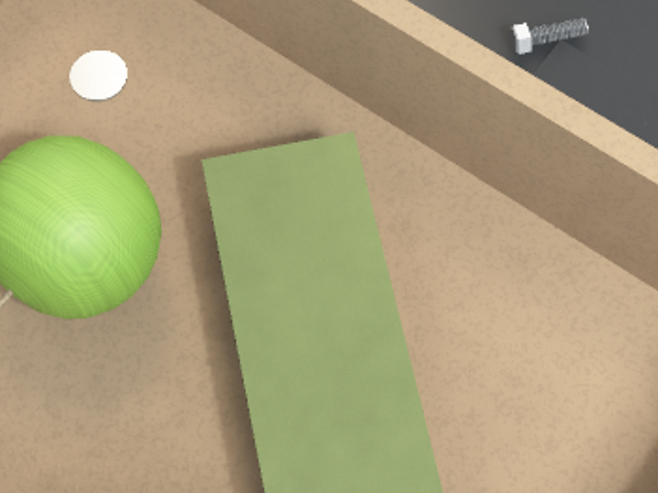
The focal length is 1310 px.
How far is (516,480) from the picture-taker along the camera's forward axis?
0.497 meters

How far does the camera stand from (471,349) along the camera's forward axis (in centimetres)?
51.9

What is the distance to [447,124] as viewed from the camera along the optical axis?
531 millimetres

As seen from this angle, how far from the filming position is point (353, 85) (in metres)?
0.555

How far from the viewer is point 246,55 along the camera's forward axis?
575mm

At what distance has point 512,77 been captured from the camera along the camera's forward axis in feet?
1.597
